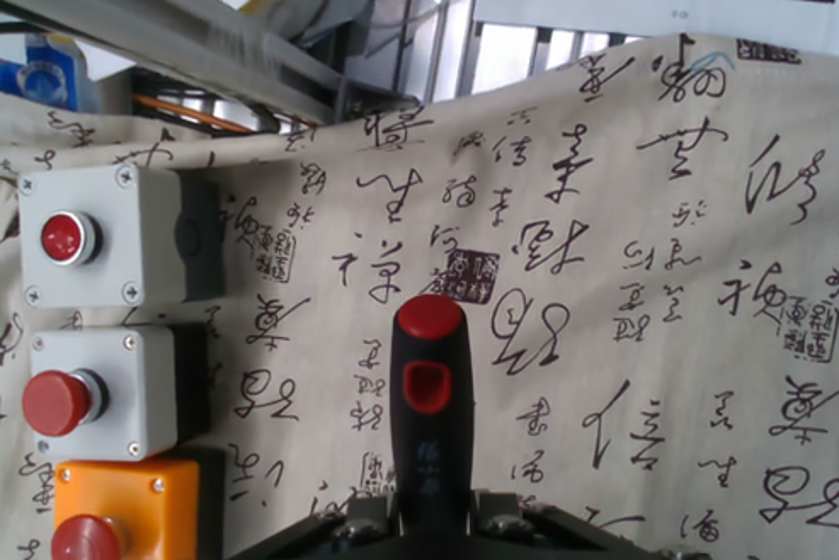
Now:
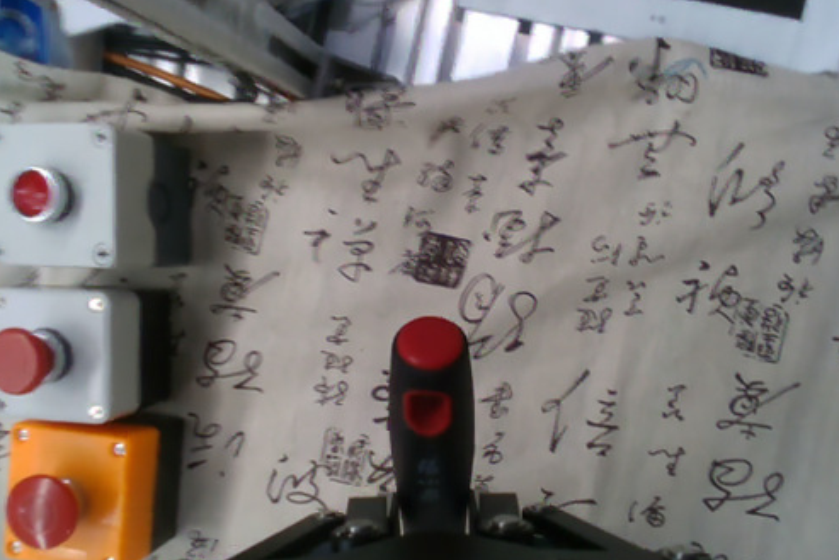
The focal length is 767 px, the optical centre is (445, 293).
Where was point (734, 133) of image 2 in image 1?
[768, 125]
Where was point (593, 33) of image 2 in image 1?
[614, 35]
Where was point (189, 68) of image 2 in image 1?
[216, 105]
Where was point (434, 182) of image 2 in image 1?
[458, 198]
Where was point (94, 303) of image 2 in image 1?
[127, 341]
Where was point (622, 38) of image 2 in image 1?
[644, 37]
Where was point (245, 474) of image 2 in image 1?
[287, 503]
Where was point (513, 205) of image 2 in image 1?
[539, 215]
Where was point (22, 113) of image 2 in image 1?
[54, 160]
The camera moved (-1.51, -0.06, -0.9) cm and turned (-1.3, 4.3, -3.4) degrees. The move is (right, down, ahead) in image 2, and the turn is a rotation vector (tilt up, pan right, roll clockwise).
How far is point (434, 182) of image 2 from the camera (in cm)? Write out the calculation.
In image 1: (458, 198)
Lens distortion: small
Without the rotation = (458, 198) rotated by (1.3, -4.3, 3.4) degrees = (407, 179)
Parallax in x = 407 − 434 = -27 px
Pixels from centre = 407 − 445 = -38 px
Depth = (focal length × move right − pixels from centre × move ahead) ÷ parallax = (767 × (-1.51) − (-38) × (-0.9)) ÷ (-27) = (-1158.17 − 34.2) ÷ (-27) = -1192.37 ÷ (-27) = 44.2 cm
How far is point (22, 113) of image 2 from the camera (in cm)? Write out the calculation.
In image 1: (54, 160)
Lens distortion: small
Without the rotation = (54, 160) rotated by (1.3, -4.3, 3.4) degrees = (-14, 110)
Parallax in x = -14 − 22 = -36 px
Pixels from centre = -14 − 445 = -459 px
Depth = (focal length × move right − pixels from centre × move ahead) ÷ parallax = (767 × (-1.51) − (-459) × (-0.9)) ÷ (-36) = (-1158.17 − 413.1) ÷ (-36) = -1571.27 ÷ (-36) = 43.6 cm
